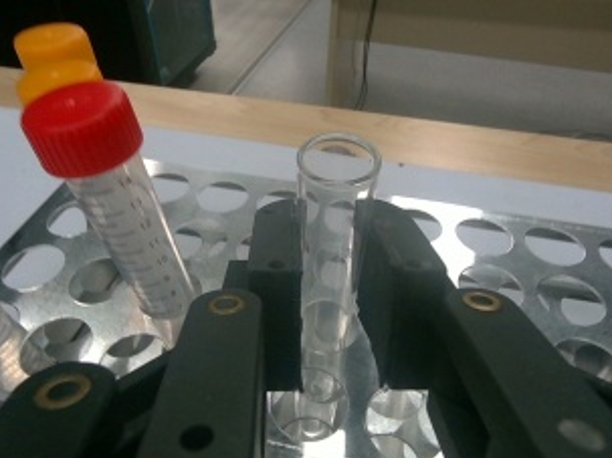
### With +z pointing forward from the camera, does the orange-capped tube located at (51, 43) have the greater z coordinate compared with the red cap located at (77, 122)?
Yes.

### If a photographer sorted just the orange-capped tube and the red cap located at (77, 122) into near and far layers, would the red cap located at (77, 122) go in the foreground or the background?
The foreground.

